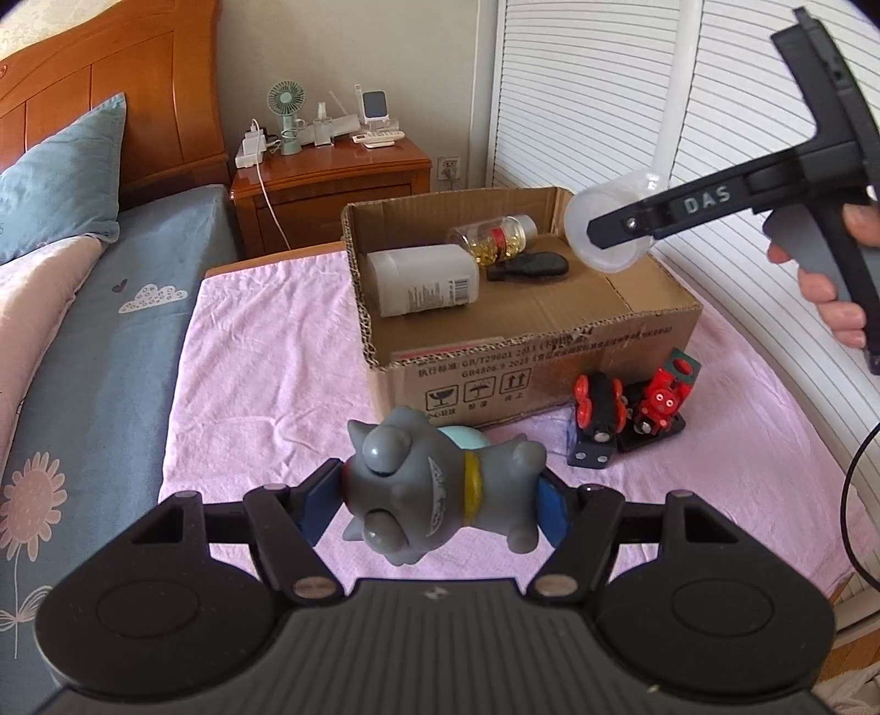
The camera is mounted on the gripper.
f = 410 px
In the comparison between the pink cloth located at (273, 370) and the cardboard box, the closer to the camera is the cardboard box.
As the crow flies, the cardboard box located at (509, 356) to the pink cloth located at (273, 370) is 195mm.
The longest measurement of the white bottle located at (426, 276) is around 85mm.
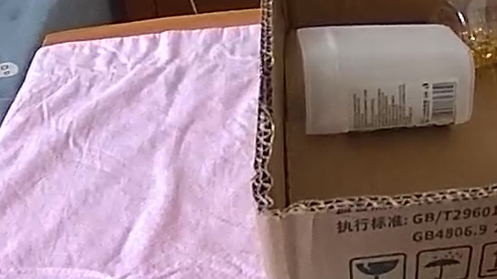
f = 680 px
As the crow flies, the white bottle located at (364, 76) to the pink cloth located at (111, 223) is 144mm.
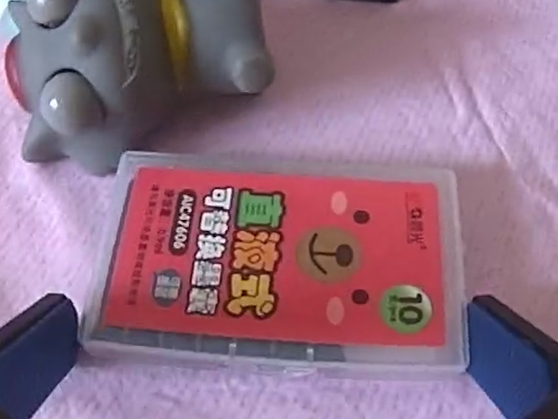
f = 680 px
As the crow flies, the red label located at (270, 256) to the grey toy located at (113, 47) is 62mm.
